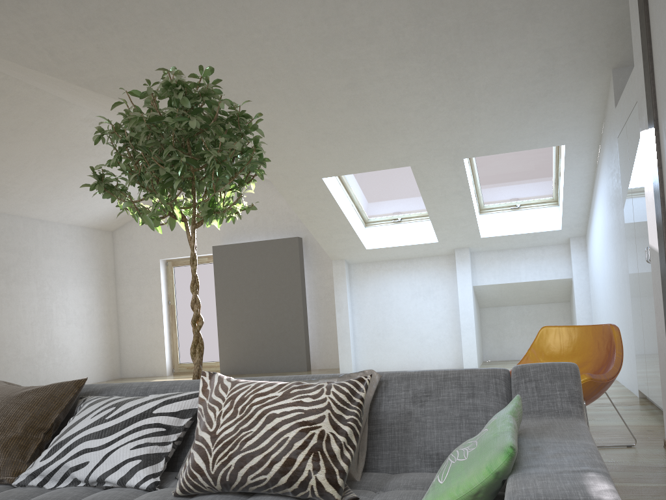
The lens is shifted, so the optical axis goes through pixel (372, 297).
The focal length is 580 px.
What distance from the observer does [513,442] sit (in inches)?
46.4

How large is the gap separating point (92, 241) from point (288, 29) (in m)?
7.26

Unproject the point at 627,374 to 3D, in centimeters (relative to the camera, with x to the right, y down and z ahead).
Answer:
(239, 72, 541)

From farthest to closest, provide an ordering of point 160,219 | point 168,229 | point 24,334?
point 168,229
point 24,334
point 160,219

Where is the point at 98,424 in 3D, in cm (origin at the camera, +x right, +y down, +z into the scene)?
(-88, 41, 186)

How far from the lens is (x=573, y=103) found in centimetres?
542

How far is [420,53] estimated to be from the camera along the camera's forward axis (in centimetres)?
492

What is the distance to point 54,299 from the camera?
373 inches

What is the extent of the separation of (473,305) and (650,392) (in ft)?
12.8

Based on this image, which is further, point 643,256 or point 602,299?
point 602,299

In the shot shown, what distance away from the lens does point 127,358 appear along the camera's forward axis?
35.6 ft

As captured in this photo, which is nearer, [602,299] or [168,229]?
[602,299]

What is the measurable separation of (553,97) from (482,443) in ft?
15.9

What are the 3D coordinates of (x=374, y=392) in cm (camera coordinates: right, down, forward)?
(1, 31, 188)

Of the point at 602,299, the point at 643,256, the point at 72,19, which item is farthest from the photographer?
the point at 602,299

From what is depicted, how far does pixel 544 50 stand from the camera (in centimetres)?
485

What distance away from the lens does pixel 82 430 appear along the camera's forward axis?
6.10 feet

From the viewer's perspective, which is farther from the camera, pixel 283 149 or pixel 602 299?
pixel 602 299

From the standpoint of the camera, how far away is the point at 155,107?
2331mm

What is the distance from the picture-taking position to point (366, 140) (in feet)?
19.8

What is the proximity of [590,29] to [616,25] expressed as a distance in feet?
0.64

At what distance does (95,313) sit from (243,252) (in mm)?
2993

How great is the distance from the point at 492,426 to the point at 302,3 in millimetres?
4148
